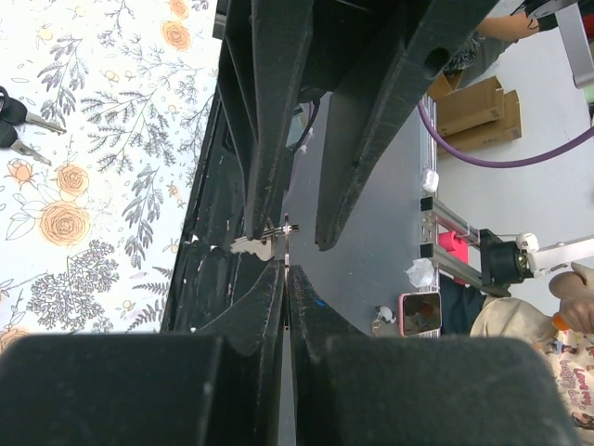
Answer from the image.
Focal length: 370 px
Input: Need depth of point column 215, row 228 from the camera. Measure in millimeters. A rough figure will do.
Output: Approx. 427 millimetres.
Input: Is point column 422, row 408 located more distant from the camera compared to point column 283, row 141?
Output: No.
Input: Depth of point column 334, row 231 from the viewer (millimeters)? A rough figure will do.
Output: Approx. 145 millimetres.
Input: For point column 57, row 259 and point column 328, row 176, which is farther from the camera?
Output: Point column 57, row 259.
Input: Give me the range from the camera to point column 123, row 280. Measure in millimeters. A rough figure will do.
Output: Approx. 345 millimetres.
